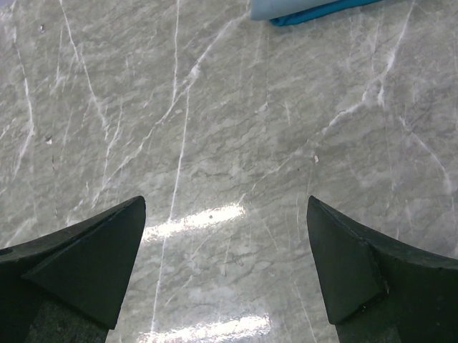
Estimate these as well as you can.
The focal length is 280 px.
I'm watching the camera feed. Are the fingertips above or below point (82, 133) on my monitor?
The fingertips appear below point (82, 133) in the image.
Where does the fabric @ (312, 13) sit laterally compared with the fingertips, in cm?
9.0 centimeters right.
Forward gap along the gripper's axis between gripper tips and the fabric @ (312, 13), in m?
Looks like 0.253 meters.
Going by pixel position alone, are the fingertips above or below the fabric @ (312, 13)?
The fingertips appear below the fabric @ (312, 13) in the photo.
